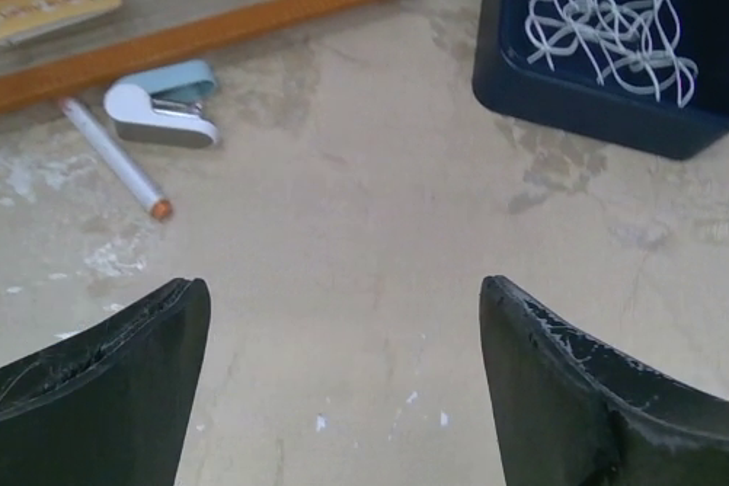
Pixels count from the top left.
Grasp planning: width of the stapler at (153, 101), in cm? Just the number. 5
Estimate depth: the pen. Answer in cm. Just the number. 37
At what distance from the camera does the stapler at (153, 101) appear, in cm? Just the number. 37
